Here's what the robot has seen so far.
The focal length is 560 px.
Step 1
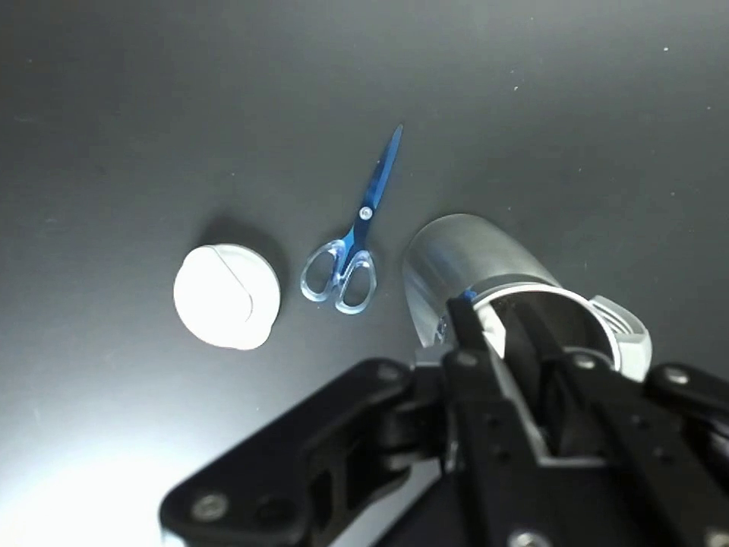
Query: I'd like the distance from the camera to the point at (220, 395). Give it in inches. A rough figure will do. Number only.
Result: 20
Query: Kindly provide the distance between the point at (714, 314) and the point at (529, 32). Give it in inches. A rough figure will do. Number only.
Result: 12
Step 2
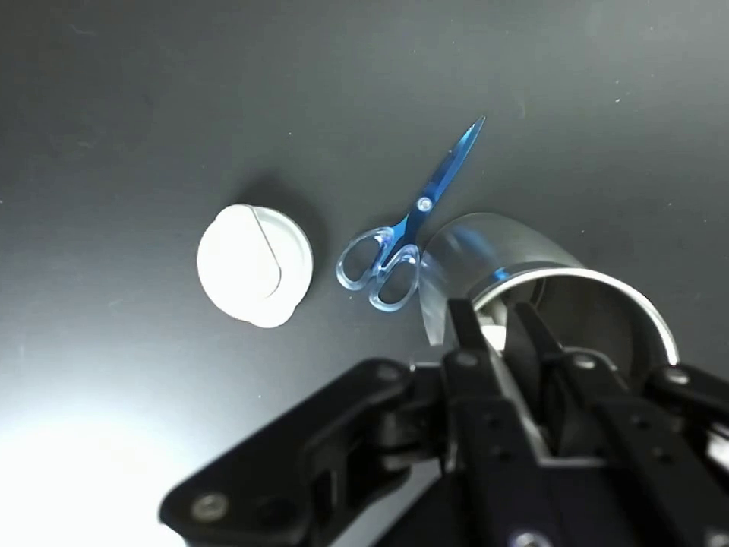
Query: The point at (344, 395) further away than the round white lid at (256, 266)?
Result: no
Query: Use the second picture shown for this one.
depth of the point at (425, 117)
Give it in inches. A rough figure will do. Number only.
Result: 16
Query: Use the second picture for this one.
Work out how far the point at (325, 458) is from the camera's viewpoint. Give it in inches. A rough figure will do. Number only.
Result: 4
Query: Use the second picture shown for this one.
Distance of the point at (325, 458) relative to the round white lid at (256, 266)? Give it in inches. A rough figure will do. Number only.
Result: 13
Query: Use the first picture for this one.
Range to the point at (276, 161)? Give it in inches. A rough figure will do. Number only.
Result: 18
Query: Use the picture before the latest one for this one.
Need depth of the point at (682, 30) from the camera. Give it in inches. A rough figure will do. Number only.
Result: 17
